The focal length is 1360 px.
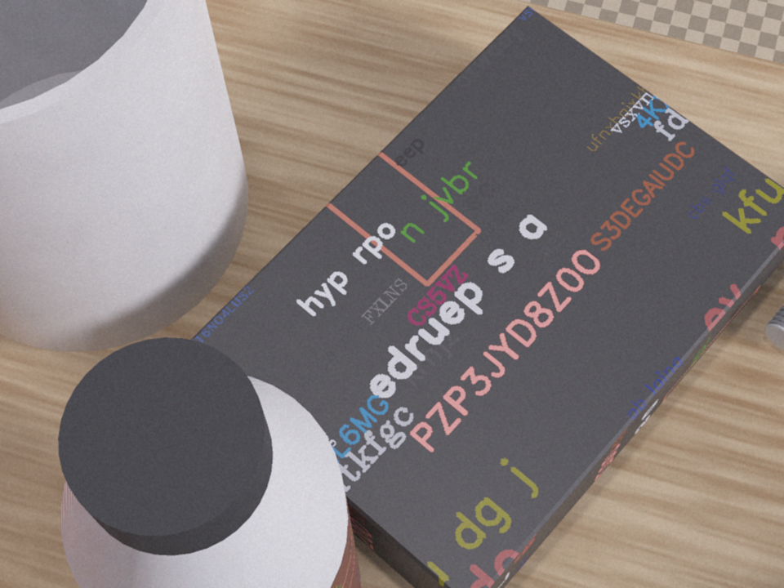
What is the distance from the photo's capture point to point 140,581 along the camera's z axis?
214 mm

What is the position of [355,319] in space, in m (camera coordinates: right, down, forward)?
(-0.008, 0.006, 0.316)

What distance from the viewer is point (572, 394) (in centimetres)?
30.8

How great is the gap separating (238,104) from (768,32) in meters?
1.06

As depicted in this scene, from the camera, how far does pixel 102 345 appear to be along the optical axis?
1.133ft

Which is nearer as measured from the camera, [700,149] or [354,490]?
[354,490]

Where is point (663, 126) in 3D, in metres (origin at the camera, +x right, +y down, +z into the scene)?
(0.067, -0.041, 0.335)

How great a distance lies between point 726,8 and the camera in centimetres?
134.8

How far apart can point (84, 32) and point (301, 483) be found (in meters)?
0.18

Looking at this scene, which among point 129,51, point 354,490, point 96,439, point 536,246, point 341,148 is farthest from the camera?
point 341,148

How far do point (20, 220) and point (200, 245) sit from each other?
0.06 metres

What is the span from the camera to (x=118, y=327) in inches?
13.28

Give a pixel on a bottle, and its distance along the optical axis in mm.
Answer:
(198,478), 194 mm

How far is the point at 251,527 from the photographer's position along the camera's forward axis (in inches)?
8.28

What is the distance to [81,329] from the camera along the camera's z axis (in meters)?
0.33

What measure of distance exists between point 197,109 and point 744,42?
3.703ft

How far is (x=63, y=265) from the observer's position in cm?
30.0

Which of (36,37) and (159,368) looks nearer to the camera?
(159,368)
